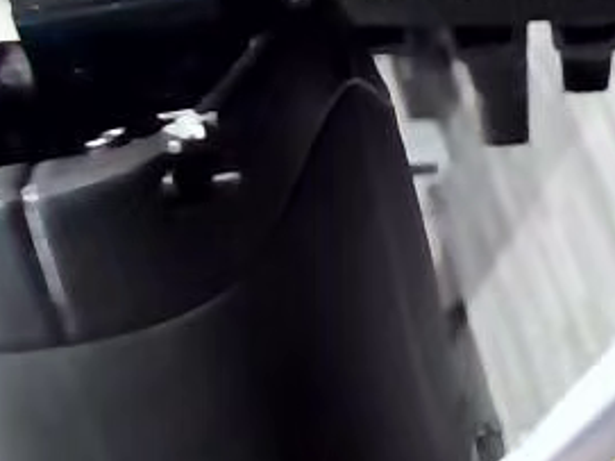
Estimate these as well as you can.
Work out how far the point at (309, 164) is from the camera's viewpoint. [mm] approximately 63 mm
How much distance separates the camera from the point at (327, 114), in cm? approximately 6.6 cm
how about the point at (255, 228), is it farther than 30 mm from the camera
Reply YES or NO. YES
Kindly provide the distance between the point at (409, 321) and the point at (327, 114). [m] approximately 0.024 m
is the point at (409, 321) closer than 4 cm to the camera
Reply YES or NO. NO
